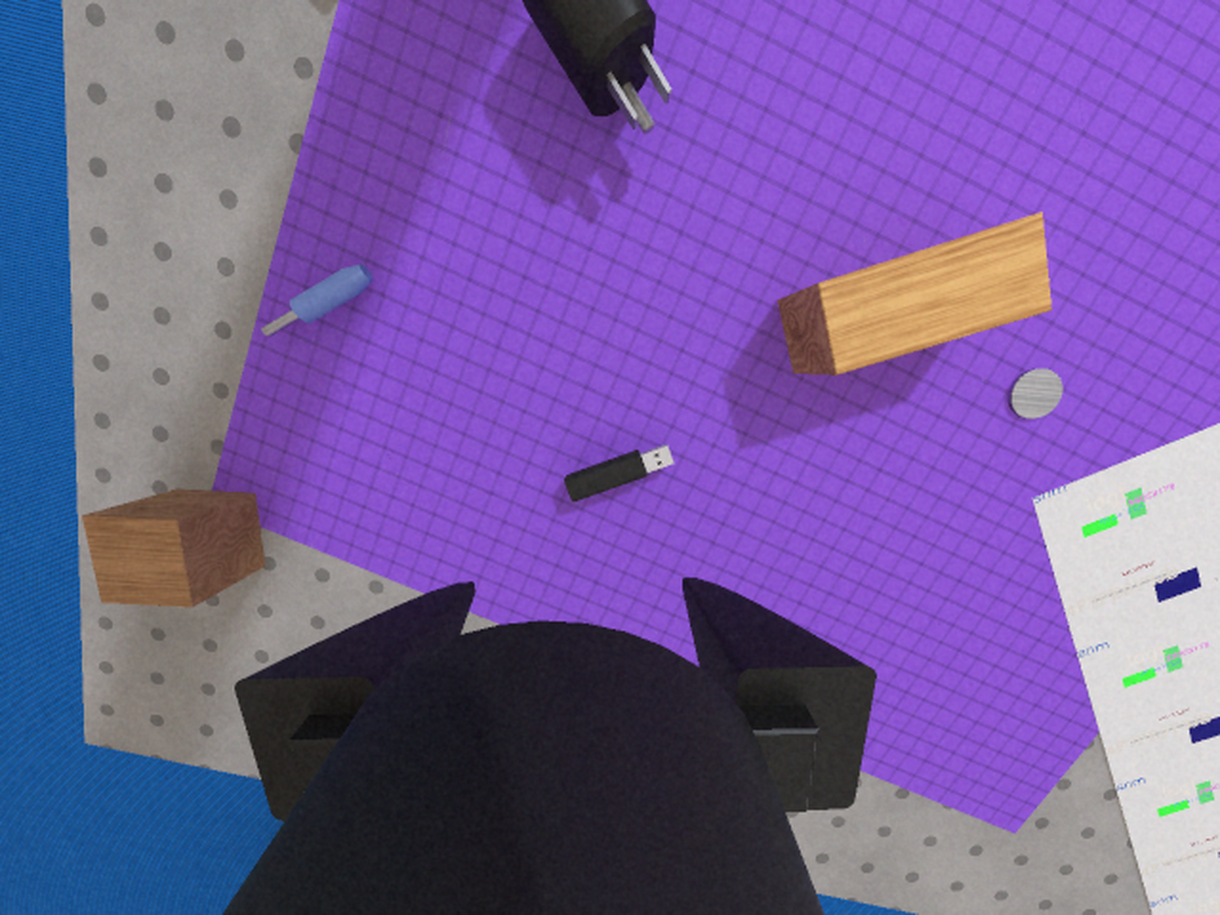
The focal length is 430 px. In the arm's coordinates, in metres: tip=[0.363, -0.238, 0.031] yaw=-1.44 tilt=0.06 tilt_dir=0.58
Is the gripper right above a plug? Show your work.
Plug: at (616, 471)
Spot straight below the gripper: (590, 519)
Offset right in the picture ≈ 0.012 m
Offset up in the picture ≈ 0.025 m
Picture right, in the arm's axes = (cos(yaw), sin(yaw)) = (cos(-1.44), sin(-1.44)) = (0.130, -0.991)
Picture up, in the arm's axes = (-sin(yaw), cos(yaw)) = (0.991, 0.130)
Move = offset right × picture right + offset up × picture up = 0.012 × (0.130, -0.991) + 0.025 × (0.991, 0.130) = (0.026, -0.009) m
Target = tip + move = (0.363, -0.238) + (0.026, -0.009) = (0.389, -0.247) m
Length of the move = √(0.026² + (-0.009)²) = 0.028 m
Lined up (within 0.02 m)? 0.028 ≥ 0.02, so no
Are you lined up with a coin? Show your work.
Coin: at (1036, 393)
Spot straight below the gripper: (590, 519)
Offset right in the picture ≈ 0.183 m
Offset up in the picture ≈ 0.053 m
Picture right, in the arm's axes = (cos(yaw), sin(yaw)) = (cos(-1.44), sin(-1.44)) = (0.130, -0.991)
Picture up, in the arm's axes = (-sin(yaw), cos(yaw)) = (0.991, 0.130)
Move = offset right × picture right + offset up × picture up = 0.183 × (0.130, -0.991) + 0.053 × (0.991, 0.130) = (0.076, -0.174) m
Target = tip + move = (0.363, -0.238) + (0.076, -0.174) = (0.439, -0.412) m
Length of the move = √(0.076² + (-0.174)²) = 0.190 m
Lined up (within 0.02 m)? 0.190 ≥ 0.02, so no
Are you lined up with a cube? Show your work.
Cube: at (174, 546)
Spot straight below the gripper: (590, 519)
Offset right in the picture ≈ -0.154 m
Offset up in the picture ≈ 0.004 m
Picture right, in the arm's axes = (cos(yaw), sin(yaw)) = (cos(-1.44), sin(-1.44)) = (0.130, -0.991)
Picture up, in the arm's axes = (-sin(yaw), cos(yaw)) = (0.991, 0.130)
Move = offset right × picture right + offset up × picture up = -0.154 × (0.130, -0.991) + 0.004 × (0.991, 0.130) = (-0.016, 0.153) m
Target = tip + move = (0.363, -0.238) + (-0.016, 0.153) = (0.347, -0.085) m
Length of the move = √((-0.016)² + 0.153²) = 0.154 m
Lined up (within 0.02 m)? 0.154 ≥ 0.02, so no
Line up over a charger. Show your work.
Charger: at (605, 52)
Spot straight below the gripper: (590, 519)
Offset right in the picture ≈ 0.011 m
Offset up in the picture ≈ 0.157 m
Picture right, in the arm's axes = (cos(yaw), sin(yaw)) = (cos(-1.44), sin(-1.44)) = (0.130, -0.991)
Picture up, in the arm's axes = (-sin(yaw), cos(yaw)) = (0.991, 0.130)
Move = offset right × picture right + offset up × picture up = 0.011 × (0.130, -0.991) + 0.157 × (0.991, 0.130) = (0.157, 0.010) m
Target = tip + move = (0.363, -0.238) + (0.157, 0.010) = (0.520, -0.228) m
Length of the move = √(0.157² + 0.010²) = 0.157 m
Lined up before the move (within 0.02 m)? 0.157 ≥ 0.02, so no
